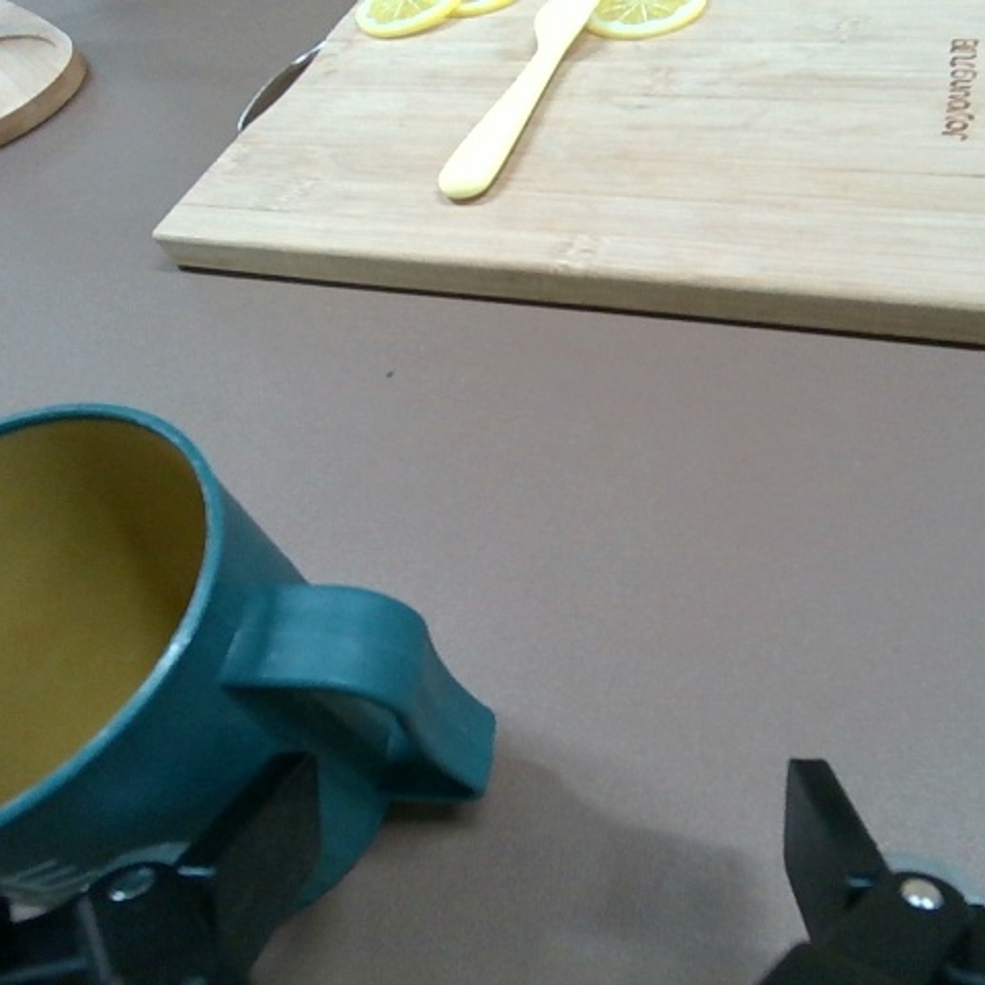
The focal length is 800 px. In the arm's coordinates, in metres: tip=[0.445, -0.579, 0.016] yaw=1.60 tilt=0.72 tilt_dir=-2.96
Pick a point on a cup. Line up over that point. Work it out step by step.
Cup: at (138, 651)
Spot straight below the gripper: (574, 830)
Error right in the image ≈ -0.090 m
Error up in the image ≈ 0.030 m
Image right, in the arm's axes = (cos(yaw), sin(yaw)) = (cos(1.60), sin(1.60)) = (-0.029, 1.000)
Image up, in the arm's axes = (-sin(yaw), cos(yaw)) = (-1.000, -0.029)
Move = error right × image right + error up × image up = -0.090 × (-0.029, 1.000) + 0.030 × (-1.000, -0.029) = (-0.027, -0.091) m
Target = tip + move = (0.445, -0.579) + (-0.027, -0.091) = (0.418, -0.670) m
Length of the move = √((-0.027)² + (-0.091)²) = 0.095 m
Lined up to begin with (within 0.02 m)? 0.095 ≥ 0.02, so no
